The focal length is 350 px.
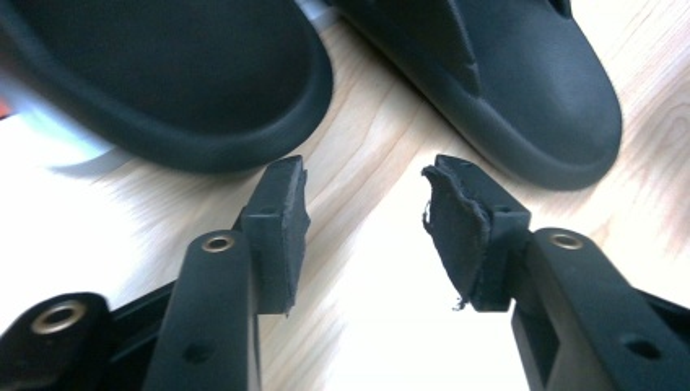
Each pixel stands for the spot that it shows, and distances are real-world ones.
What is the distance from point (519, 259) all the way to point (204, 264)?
6.8 centimetres

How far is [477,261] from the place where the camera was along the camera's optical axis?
8.3 cm

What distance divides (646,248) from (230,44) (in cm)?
22.1

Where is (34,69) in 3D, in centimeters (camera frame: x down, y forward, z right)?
(-3.9, 10.9, -9.6)

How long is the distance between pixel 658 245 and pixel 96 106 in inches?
10.19

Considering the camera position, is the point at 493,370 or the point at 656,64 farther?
the point at 656,64

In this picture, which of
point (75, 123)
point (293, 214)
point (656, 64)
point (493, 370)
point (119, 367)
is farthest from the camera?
point (656, 64)

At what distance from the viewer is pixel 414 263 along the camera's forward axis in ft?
0.494

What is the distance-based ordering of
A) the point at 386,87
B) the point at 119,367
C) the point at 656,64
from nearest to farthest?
1. the point at 119,367
2. the point at 386,87
3. the point at 656,64

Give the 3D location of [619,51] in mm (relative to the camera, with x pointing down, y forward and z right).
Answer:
(-94, 228, 180)

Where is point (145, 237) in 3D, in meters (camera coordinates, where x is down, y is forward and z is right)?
(0.016, 0.131, -0.074)

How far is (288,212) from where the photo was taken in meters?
0.082

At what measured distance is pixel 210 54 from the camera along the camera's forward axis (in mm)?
128

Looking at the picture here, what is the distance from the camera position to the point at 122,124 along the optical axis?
11.2 centimetres

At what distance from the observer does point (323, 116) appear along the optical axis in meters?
0.134

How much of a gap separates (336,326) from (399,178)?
0.070m

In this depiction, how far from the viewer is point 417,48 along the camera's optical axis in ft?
0.497

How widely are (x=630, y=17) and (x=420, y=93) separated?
0.186 meters

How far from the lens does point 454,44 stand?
14.1 cm

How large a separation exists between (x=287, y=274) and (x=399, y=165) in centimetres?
9.7

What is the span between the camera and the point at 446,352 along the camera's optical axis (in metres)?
0.141

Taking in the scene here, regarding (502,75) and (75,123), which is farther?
(502,75)
